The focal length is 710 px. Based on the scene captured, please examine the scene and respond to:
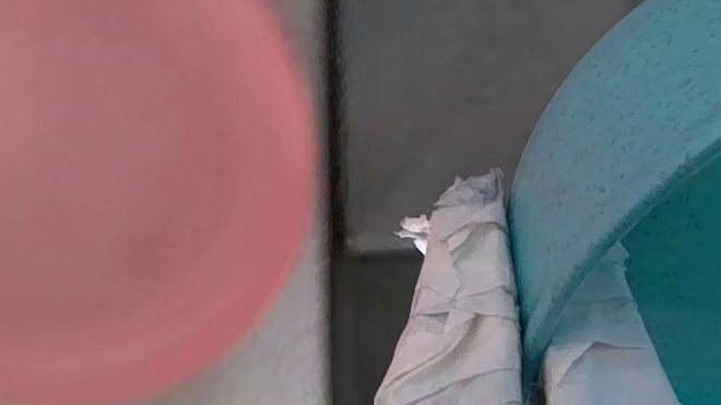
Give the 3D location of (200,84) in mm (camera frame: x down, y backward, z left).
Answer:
(-45, -283, 60)

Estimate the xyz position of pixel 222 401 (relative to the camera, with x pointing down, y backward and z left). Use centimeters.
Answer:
(8.9, -32.2, 6.0)

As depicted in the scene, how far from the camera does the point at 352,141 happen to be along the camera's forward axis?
0.51 m

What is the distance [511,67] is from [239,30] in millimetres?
280

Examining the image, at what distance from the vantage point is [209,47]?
0.912 feet

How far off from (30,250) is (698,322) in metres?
0.25

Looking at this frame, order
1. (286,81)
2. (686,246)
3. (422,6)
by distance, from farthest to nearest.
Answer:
(422,6)
(286,81)
(686,246)

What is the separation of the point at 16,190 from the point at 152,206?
0.05 metres

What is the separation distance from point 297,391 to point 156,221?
0.10m

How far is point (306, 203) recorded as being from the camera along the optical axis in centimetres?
27.8

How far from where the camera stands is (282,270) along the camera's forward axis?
0.914ft

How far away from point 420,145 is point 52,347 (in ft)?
0.96

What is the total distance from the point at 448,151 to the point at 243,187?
0.26 metres

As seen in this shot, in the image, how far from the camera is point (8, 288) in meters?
0.30

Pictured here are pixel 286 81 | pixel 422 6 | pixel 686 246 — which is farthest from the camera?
pixel 422 6

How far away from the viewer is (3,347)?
0.957 feet

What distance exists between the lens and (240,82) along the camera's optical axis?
0.28 meters

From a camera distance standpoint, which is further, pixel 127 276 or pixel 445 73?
pixel 445 73

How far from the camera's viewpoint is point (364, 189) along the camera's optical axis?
518mm

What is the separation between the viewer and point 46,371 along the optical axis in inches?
11.51

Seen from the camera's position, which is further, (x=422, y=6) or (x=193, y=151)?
(x=422, y=6)

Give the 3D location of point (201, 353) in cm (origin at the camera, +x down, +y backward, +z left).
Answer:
(6.1, -28.9, 6.2)
